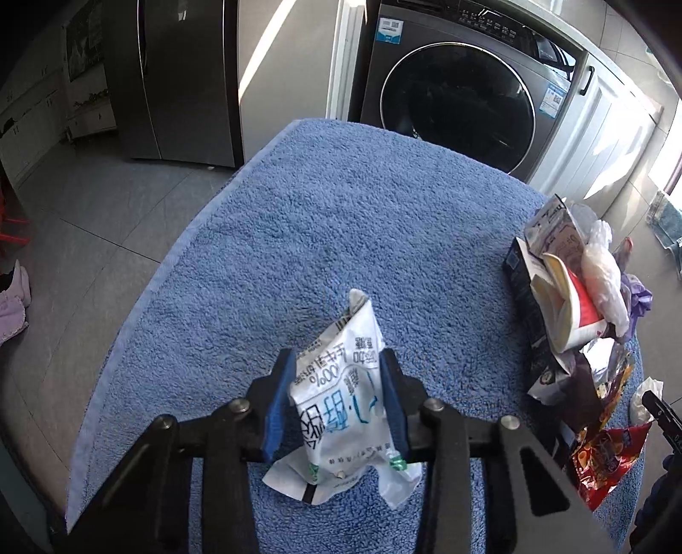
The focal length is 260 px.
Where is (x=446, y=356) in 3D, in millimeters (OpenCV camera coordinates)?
(71, 45, 155)

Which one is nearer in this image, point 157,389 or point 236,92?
point 157,389

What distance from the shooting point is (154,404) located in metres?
0.115

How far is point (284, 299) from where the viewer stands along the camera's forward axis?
16.7cm

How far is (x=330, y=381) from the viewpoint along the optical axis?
3.44 inches

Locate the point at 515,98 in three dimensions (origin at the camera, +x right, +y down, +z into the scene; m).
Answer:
(0.495, -0.527, 0.454)

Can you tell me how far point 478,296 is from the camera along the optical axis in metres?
0.186

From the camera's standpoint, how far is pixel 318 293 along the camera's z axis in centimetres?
17.1

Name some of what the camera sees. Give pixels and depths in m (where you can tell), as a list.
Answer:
- red-and-white paper cup [571, 307]
- blue towel [333, 222]: 0.210 m
- crumpled white milk pouch [341, 409]: 0.089 m

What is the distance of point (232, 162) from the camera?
3.135ft

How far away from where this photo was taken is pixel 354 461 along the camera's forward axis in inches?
3.61

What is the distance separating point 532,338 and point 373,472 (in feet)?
0.496

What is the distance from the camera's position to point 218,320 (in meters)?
0.153

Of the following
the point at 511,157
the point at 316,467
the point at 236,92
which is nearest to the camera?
the point at 316,467

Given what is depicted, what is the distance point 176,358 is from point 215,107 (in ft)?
3.312

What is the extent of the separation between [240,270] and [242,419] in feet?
0.414

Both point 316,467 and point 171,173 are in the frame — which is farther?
point 171,173

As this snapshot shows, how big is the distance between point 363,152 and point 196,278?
0.235 m
